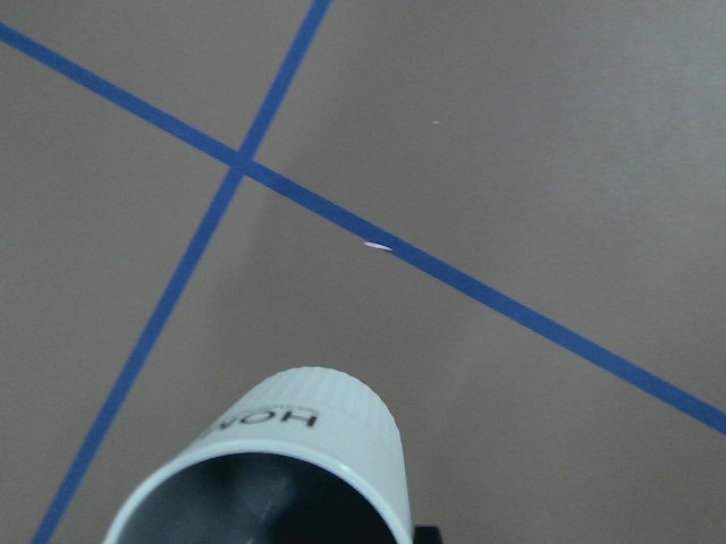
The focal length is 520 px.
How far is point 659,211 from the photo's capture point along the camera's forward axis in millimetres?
280

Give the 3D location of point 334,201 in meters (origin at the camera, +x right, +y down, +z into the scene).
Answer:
(-0.017, -0.040, 0.300)

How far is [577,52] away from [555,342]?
0.16 metres

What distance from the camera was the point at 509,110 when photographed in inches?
11.42

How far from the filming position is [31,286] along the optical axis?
1.049ft

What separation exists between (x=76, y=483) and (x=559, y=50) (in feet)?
1.23

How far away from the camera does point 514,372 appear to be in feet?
0.94

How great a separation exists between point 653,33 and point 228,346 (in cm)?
29.3

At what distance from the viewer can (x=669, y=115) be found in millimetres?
280

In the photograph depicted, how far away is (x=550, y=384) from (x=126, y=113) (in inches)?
11.48

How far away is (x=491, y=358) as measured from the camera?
288 mm

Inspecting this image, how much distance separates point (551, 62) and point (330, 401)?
0.768ft

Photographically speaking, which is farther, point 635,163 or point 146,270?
point 146,270

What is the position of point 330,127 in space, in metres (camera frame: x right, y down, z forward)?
(-0.019, -0.082, 0.301)

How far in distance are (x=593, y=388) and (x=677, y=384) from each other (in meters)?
0.04

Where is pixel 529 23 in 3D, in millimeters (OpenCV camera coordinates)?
(91, -137, 290)

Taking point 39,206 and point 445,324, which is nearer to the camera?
point 445,324

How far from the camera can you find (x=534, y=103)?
0.947 feet

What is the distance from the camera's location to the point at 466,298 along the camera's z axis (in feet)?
0.95

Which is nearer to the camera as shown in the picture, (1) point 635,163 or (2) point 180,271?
(1) point 635,163

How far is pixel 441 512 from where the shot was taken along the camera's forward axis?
28.9cm
